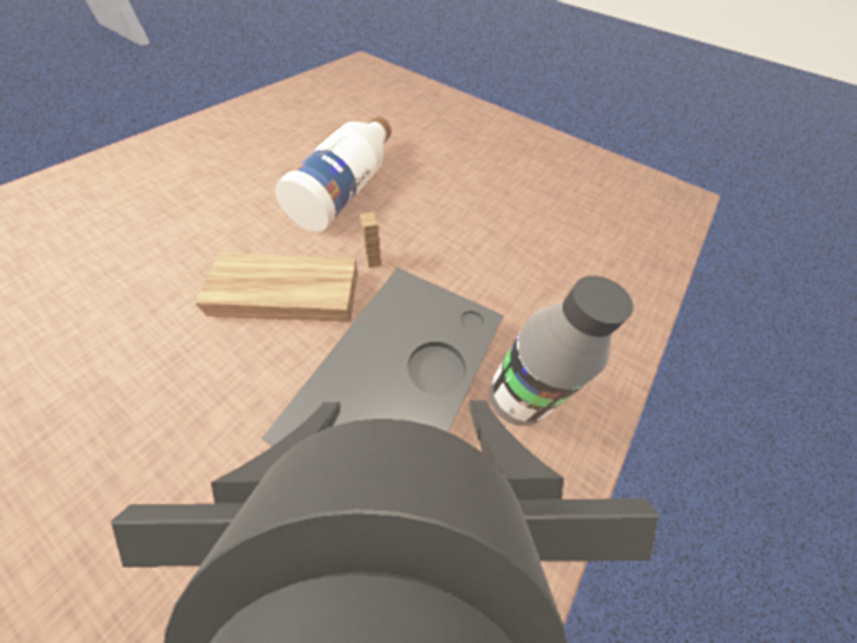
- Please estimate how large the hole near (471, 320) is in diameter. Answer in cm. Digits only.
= 2.2
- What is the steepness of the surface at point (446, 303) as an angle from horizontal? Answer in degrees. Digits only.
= 0
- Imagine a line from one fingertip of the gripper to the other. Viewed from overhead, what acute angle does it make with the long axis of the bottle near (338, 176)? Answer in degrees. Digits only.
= 67
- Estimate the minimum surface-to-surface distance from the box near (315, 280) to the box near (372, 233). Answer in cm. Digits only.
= 1.2
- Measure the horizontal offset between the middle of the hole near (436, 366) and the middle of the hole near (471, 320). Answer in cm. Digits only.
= 5.7
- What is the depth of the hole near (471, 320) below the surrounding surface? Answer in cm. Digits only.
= 0.4
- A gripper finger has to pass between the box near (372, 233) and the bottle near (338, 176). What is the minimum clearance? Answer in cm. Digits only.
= 4.7
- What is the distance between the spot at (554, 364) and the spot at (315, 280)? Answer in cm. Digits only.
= 22.3
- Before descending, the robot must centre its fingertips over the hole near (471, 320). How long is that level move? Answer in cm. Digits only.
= 12.7
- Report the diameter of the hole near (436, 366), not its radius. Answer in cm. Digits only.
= 4.9
